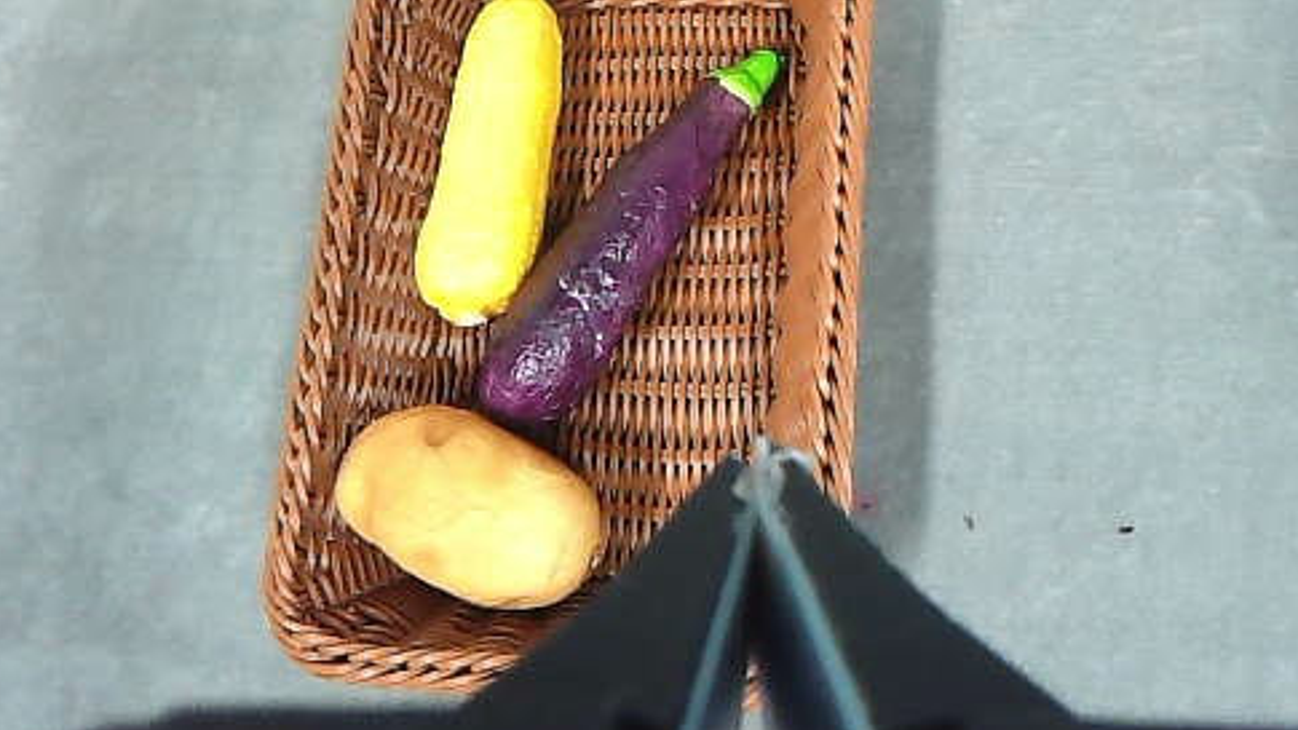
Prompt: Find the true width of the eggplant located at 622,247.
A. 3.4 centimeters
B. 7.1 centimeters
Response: A

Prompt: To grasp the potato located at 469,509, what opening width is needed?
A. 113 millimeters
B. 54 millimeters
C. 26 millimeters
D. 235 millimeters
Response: B

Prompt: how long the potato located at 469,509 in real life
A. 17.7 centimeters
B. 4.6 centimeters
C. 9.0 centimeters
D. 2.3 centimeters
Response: C

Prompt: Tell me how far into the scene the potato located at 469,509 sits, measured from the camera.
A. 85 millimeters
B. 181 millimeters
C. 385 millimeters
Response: C

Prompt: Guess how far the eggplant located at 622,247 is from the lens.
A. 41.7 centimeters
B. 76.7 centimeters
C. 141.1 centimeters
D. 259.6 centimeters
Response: A

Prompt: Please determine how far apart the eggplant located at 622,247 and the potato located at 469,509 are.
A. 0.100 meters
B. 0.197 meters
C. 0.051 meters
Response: A

